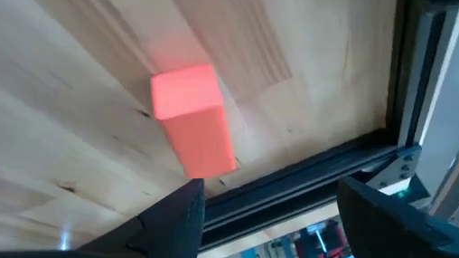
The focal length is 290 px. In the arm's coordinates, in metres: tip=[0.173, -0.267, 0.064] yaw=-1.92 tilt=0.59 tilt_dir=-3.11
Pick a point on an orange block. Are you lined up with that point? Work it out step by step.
Orange block: pixel (185, 93)
Spot straight below the gripper: (232, 66)
Gap right in the picture ≈ -0.026 m
Gap up in the picture ≈ 0.002 m
Picture right, in the arm's axes = (cos(yaw), sin(yaw)) = (cos(-1.92), sin(-1.92)) = (-0.342, -0.940)
Picture up, in the arm's axes = (-sin(yaw), cos(yaw)) = (0.940, -0.342)
Move = gap right * picture right + gap up * picture up = -0.026 * (-0.342, -0.940) + 0.002 * (0.940, -0.342) = (0.011, 0.024) m
Target = tip + move = (0.173, -0.267) + (0.011, 0.024) = (0.184, -0.243) m
Distance to move = sqrt(0.011^2 + 0.024^2) = 0.026 m
Lined up (within 0.02 m)? 0.026 >= 0.02, so no
